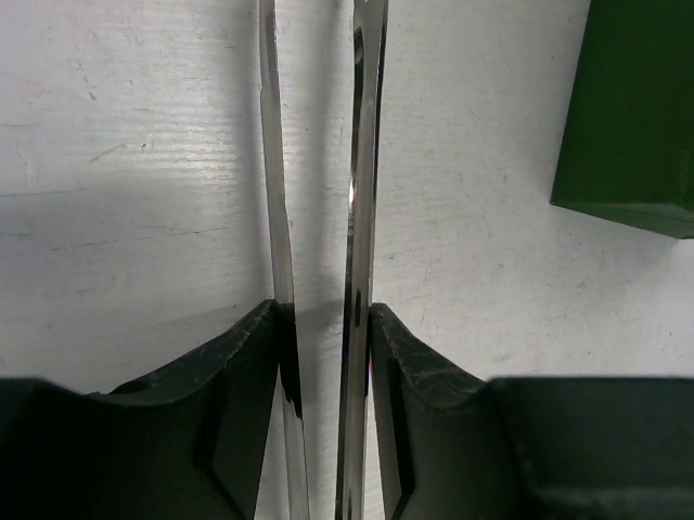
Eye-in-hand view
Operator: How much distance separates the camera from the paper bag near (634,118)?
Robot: 169 millimetres
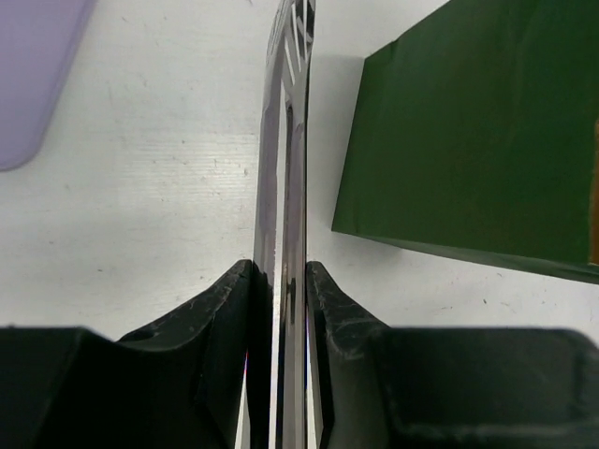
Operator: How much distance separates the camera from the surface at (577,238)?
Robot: 183 millimetres
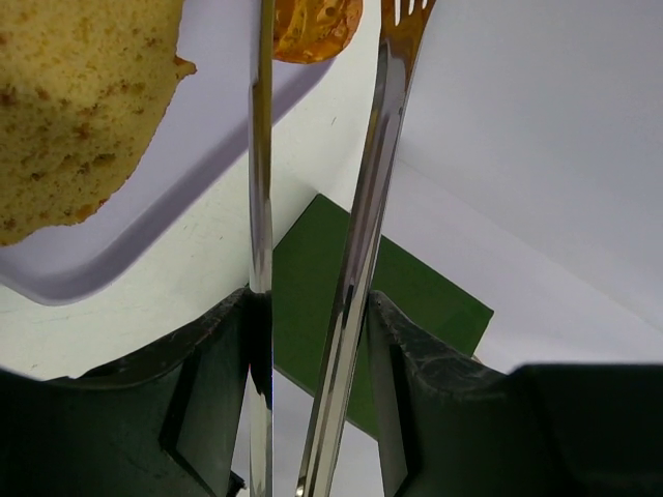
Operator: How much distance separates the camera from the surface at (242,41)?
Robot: 182 millimetres
